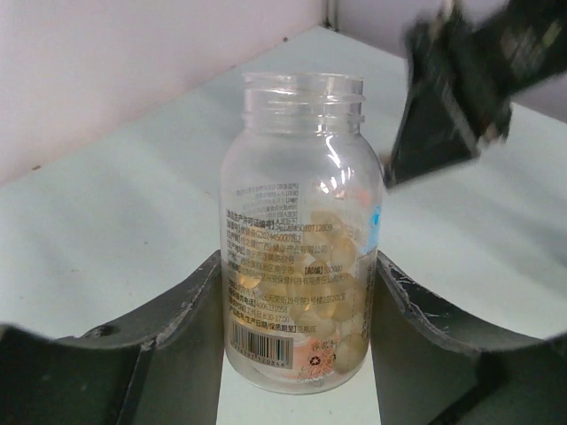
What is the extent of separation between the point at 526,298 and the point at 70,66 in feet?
2.230

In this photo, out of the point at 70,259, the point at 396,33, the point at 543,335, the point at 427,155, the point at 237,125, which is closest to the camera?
the point at 427,155

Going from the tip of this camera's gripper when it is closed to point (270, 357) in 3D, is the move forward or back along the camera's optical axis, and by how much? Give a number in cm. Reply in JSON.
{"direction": "back", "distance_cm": 3.9}

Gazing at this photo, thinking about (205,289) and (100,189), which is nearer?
(205,289)

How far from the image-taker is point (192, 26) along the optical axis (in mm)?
679

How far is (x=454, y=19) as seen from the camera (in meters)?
0.233

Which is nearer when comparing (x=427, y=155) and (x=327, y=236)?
(x=327, y=236)

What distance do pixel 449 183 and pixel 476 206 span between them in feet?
0.161

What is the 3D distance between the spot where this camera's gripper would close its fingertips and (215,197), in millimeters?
391

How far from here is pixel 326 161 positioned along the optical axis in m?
0.097

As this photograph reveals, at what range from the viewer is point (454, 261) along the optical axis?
429 millimetres

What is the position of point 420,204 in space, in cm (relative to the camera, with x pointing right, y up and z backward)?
(17.9, 1.1, -48.8)

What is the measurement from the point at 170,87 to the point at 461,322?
720 mm

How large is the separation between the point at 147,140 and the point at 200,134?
8.6 cm

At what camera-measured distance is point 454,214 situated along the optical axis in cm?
47.2

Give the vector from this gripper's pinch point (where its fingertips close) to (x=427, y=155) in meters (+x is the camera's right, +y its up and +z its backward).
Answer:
(0.099, 0.062, -0.128)

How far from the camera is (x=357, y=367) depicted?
0.389 ft

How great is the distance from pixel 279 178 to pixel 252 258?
0.024 metres

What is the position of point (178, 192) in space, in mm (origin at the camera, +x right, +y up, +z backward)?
(-144, 28, -537)

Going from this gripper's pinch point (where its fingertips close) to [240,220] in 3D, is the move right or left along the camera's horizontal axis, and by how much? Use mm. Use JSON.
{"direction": "left", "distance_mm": 20}

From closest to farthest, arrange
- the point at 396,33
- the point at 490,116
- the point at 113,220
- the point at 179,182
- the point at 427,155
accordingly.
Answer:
the point at 490,116 → the point at 427,155 → the point at 113,220 → the point at 179,182 → the point at 396,33

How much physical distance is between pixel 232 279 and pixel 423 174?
22.0cm

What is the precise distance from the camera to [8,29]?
50.9 centimetres

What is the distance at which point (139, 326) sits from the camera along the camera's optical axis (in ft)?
0.262

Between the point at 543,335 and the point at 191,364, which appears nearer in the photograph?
the point at 191,364

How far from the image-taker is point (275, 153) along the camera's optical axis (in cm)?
9.9

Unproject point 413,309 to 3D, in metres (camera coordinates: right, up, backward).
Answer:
(0.030, -0.023, -0.087)
